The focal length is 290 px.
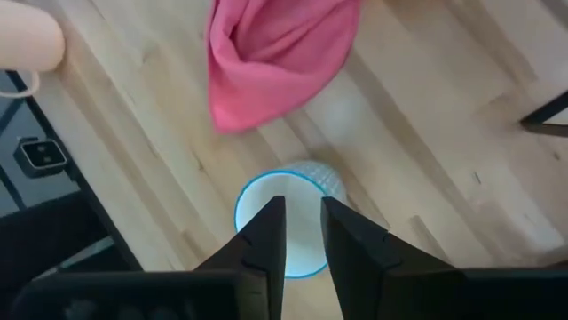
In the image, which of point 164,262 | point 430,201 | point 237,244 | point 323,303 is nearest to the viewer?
point 237,244

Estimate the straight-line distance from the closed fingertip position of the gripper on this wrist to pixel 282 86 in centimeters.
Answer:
19.4

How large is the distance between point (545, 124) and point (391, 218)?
5.93 inches

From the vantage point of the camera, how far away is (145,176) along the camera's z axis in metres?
0.392

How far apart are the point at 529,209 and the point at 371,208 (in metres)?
0.135

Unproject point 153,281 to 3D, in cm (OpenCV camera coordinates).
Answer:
(-1.5, 1.5, 3.4)

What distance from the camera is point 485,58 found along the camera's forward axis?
0.247m

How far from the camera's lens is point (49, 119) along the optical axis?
1.440ft

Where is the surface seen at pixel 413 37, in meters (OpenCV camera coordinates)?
(0.119, -0.111, 0.262)

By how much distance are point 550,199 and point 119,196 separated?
0.497 m

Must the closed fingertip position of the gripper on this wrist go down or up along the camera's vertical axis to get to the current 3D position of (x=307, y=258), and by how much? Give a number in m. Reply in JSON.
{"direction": "down", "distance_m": 0.058}

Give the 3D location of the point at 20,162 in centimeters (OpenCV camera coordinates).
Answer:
(-35.7, 0.5, 38.9)

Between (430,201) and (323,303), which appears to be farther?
(323,303)

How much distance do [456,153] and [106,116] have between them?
430 millimetres

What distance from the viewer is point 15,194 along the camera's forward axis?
6.265 ft

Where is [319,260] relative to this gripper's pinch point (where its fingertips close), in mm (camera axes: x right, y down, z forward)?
(17, 59, 111)

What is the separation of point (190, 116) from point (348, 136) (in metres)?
0.192

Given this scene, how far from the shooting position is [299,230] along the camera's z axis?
0.221 meters

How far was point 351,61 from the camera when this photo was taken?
28.3cm

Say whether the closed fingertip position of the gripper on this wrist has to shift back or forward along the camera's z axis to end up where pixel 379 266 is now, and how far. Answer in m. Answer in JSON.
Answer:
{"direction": "back", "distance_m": 0.046}

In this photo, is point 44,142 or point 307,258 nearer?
point 307,258

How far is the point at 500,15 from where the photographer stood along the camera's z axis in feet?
0.784

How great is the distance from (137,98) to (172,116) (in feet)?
0.198

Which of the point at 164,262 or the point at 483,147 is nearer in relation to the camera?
the point at 483,147

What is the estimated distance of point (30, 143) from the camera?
15.68 inches

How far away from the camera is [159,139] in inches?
14.77

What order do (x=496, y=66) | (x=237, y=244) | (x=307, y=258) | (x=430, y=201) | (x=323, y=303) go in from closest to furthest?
(x=237, y=244), (x=307, y=258), (x=496, y=66), (x=430, y=201), (x=323, y=303)
